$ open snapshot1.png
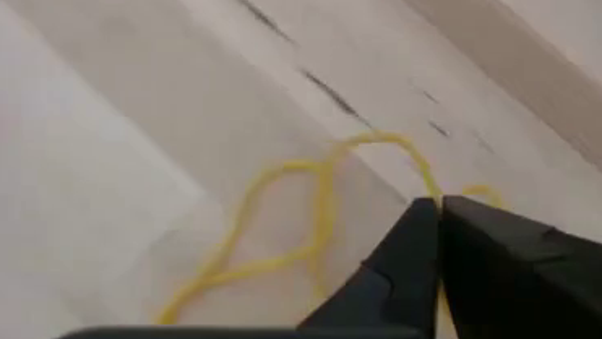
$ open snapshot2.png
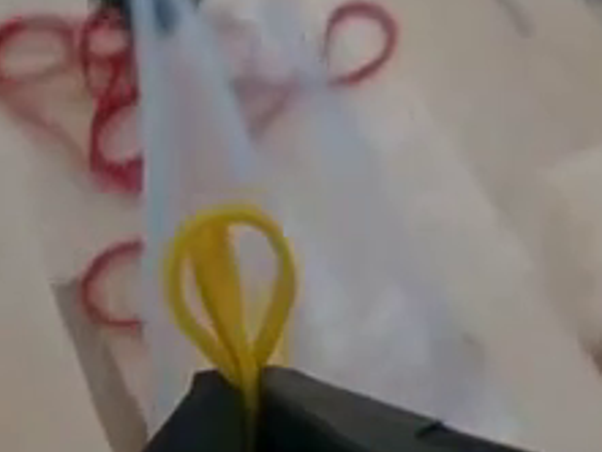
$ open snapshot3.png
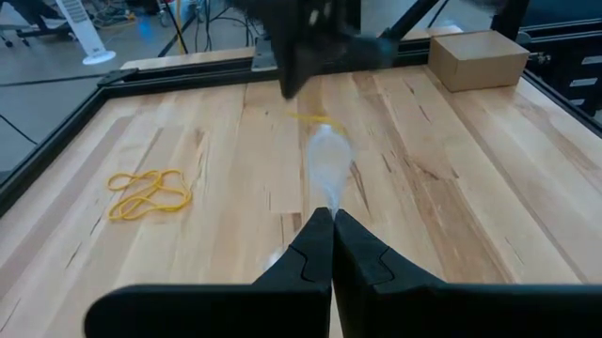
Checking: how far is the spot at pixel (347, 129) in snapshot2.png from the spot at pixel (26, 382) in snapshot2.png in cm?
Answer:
12.6
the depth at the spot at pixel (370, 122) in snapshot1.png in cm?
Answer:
18.8
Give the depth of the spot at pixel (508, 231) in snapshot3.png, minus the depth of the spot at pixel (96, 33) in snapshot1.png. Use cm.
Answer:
8.5
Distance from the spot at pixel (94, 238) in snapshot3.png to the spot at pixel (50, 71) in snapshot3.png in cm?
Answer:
332.4
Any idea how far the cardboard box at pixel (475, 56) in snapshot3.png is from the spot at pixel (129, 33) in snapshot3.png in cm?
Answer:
392.3
